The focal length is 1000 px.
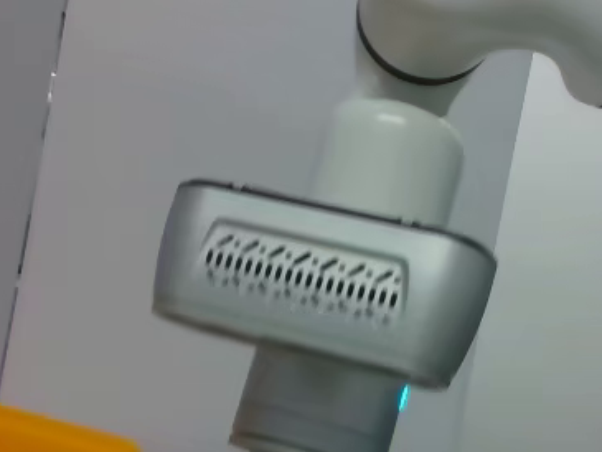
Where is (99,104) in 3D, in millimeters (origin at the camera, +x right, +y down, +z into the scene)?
(-176, -106, 895)

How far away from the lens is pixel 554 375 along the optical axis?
277.6cm

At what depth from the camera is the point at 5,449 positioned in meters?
0.52

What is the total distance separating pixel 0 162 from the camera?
833 mm

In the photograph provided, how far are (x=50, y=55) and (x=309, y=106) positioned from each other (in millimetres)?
227

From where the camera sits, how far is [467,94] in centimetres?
88.1

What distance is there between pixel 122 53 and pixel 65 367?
0.922 ft

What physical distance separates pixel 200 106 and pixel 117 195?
10.7cm

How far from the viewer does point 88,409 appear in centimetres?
89.4

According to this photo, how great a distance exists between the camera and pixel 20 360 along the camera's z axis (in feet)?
2.94

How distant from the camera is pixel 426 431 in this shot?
879 millimetres

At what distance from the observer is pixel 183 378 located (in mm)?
891

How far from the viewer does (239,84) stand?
89.0cm

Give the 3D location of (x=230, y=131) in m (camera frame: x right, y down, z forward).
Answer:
(-0.062, -0.083, 0.891)

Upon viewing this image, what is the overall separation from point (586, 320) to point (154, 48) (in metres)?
2.12

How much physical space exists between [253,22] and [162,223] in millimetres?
193

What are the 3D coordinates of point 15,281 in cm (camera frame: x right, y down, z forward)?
(-25.1, 4.9, 89.2)

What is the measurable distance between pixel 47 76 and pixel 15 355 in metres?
0.25
